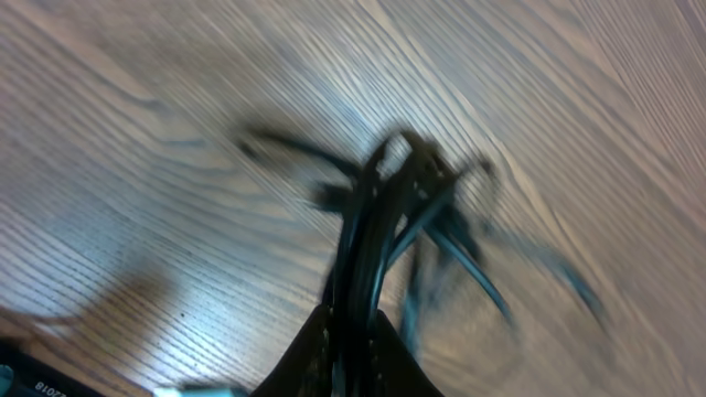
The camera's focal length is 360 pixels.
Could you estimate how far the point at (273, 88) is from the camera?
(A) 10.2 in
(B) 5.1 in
A
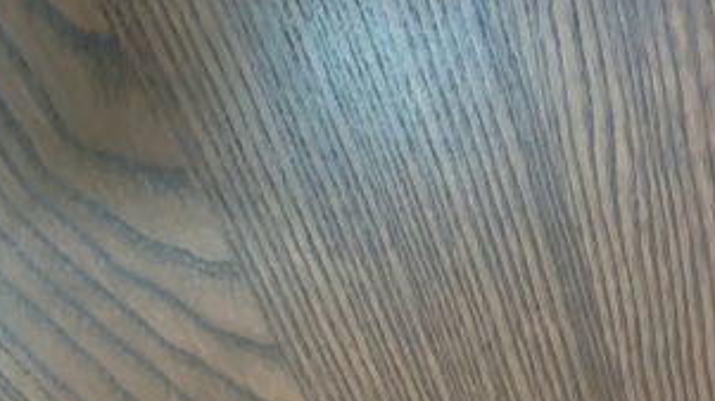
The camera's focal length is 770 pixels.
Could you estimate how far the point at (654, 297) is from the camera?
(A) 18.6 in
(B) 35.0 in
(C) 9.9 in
C
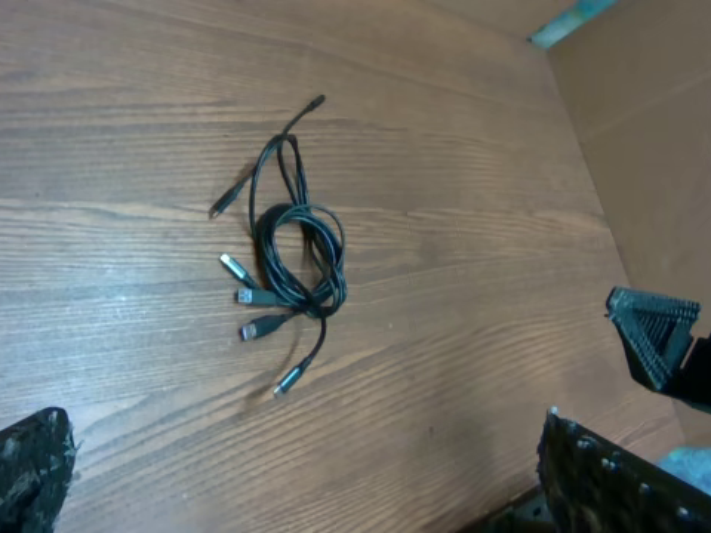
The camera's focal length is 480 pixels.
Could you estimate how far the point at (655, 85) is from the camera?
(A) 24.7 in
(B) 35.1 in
B
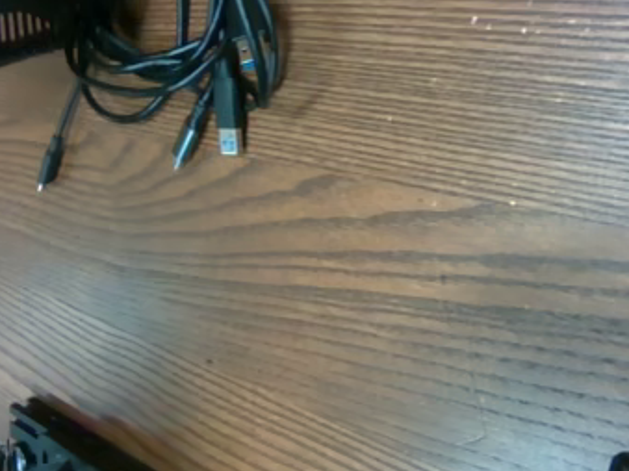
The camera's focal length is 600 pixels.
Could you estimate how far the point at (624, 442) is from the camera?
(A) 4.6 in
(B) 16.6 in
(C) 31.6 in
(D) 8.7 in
D
